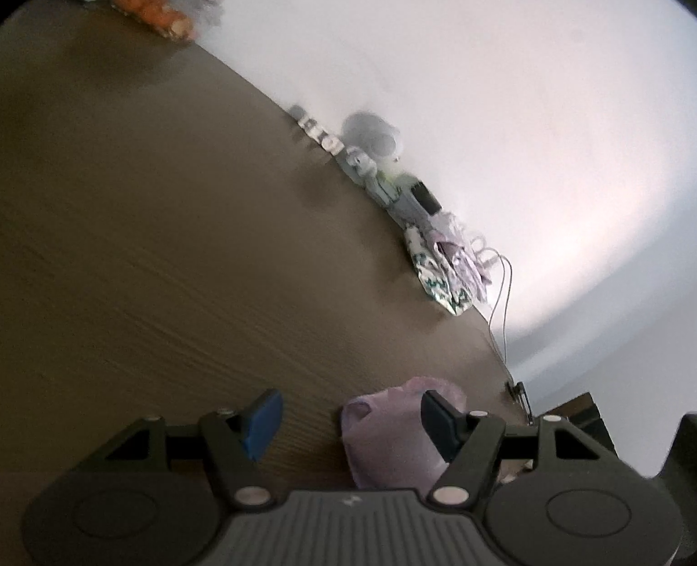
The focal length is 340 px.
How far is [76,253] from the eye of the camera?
0.129 metres

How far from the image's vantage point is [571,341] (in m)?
1.071

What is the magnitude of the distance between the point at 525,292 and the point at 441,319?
1.817 ft

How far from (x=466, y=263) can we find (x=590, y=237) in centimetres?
58.1

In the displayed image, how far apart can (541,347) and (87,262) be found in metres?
1.285

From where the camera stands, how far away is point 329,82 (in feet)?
1.948

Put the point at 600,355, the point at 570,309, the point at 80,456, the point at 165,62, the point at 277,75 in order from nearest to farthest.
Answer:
the point at 80,456, the point at 165,62, the point at 277,75, the point at 570,309, the point at 600,355

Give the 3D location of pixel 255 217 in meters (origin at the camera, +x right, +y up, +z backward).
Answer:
(-0.079, 0.058, -0.282)

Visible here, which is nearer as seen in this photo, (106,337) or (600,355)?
(106,337)

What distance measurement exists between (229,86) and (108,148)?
1.144 ft

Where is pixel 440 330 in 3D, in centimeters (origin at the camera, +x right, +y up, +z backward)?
(13.7, -6.9, -48.8)

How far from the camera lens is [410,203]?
686 mm

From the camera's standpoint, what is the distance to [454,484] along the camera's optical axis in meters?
0.058

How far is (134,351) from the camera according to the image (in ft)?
0.422

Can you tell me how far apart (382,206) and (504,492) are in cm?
66.2

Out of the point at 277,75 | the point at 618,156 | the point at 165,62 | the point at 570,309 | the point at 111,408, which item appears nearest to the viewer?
the point at 111,408

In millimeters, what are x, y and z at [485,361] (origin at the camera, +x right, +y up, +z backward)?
(267, -149, -610)

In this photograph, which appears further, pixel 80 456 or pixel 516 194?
pixel 516 194

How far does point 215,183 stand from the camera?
26.6 cm

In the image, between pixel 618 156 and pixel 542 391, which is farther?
pixel 542 391

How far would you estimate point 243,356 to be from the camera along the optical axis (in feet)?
0.591

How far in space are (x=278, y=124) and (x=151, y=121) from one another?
0.980 feet

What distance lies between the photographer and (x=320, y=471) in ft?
0.545
